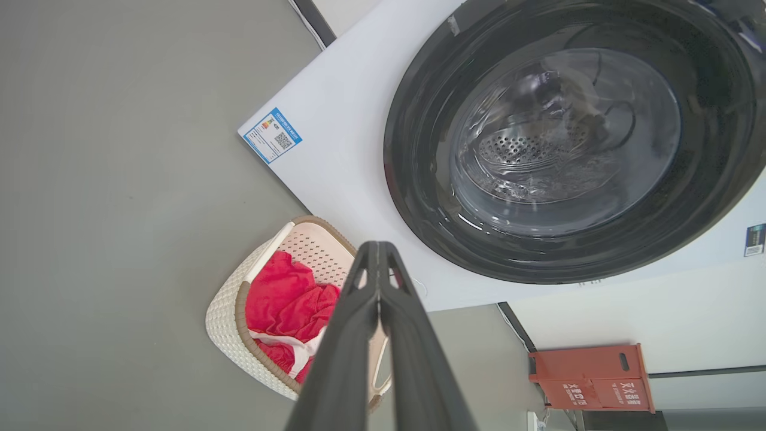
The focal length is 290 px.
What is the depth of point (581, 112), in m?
0.408
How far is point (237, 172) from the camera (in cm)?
56.5
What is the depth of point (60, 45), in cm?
39.8
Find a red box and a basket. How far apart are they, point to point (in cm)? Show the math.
Red box: pixel (591, 379), depth ≈ 142.8 cm
Basket: pixel (307, 238), depth ≈ 52.6 cm
Difference across the image ≈ 144.4 cm
Depth difference = 142.8 - 52.6 = 90.2 cm
Straight-line distance = sqrt(difference across the image^2 + depth difference^2) = sqrt(144.4^2 + 90.2^2) = 170.3 cm
